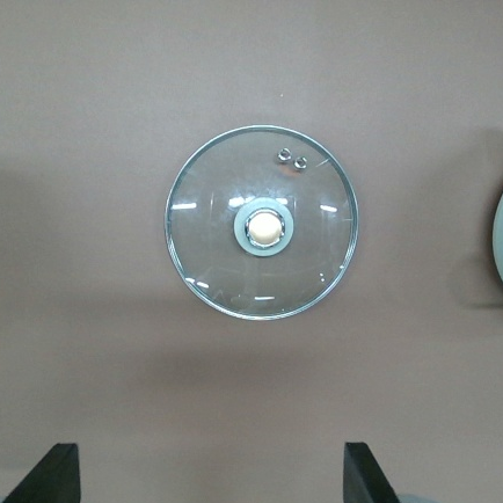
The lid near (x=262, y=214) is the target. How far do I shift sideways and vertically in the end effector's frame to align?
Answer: Right by 34 millimeters, up by 109 millimeters.
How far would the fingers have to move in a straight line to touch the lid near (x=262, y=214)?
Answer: About 376 millimeters.
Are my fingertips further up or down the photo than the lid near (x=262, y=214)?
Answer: Down.
